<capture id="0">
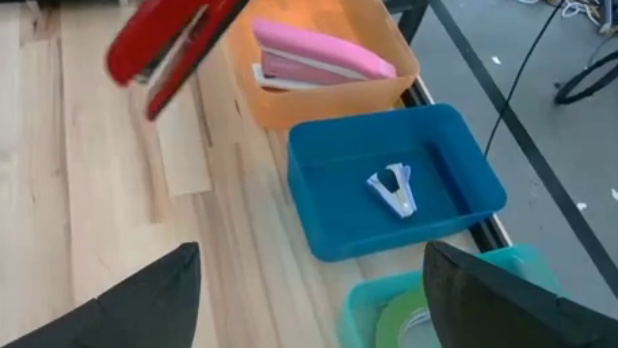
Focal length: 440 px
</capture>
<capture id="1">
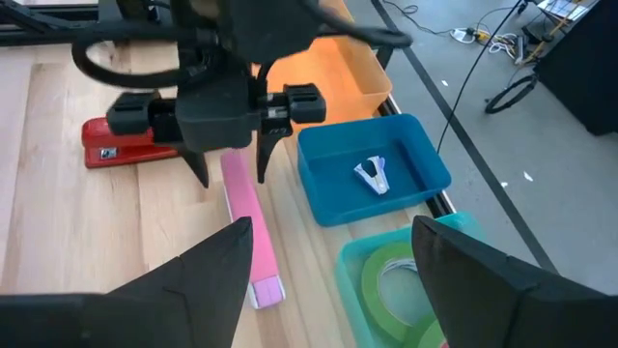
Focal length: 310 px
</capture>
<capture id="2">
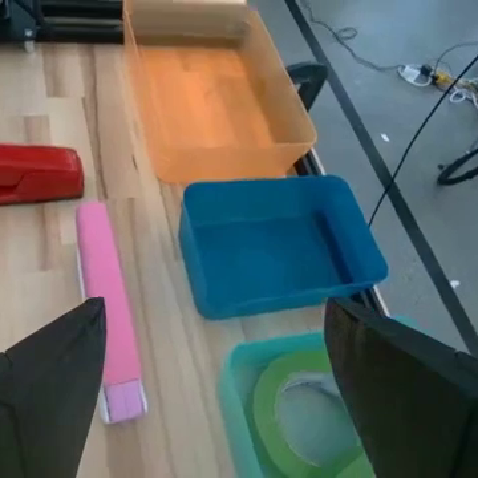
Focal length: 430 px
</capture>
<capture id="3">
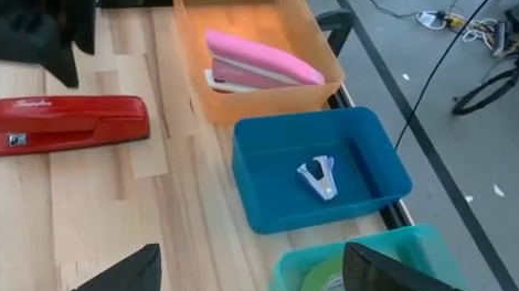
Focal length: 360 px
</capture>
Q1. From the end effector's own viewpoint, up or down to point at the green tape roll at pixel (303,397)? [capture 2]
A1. Down

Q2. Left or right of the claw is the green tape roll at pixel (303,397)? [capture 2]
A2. Right

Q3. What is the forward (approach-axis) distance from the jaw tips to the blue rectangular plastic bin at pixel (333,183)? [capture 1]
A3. 32.8cm

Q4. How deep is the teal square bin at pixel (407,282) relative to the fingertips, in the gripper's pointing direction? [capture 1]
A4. 22.9cm

